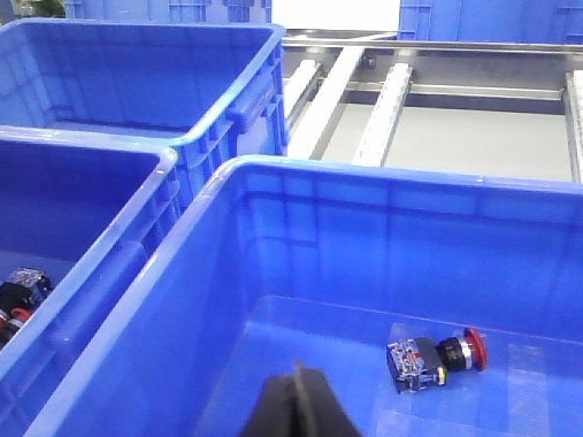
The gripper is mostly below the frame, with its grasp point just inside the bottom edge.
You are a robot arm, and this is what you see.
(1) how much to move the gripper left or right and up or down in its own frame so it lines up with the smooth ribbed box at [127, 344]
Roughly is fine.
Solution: To line the gripper up with the smooth ribbed box at [127, 344] in its own frame, it should move 10 cm left and 10 cm down.
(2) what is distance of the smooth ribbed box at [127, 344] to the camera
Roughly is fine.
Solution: The camera is 35 cm from the smooth ribbed box at [127, 344].
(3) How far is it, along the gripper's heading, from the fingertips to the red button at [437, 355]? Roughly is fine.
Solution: Looks like 32 cm.
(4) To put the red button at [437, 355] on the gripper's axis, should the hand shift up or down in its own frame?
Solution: In the gripper's own frame, pointing straight at the red button at [437, 355] requires the gripper to move down.
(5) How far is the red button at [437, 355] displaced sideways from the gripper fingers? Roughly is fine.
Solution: About 12 cm right, I think.
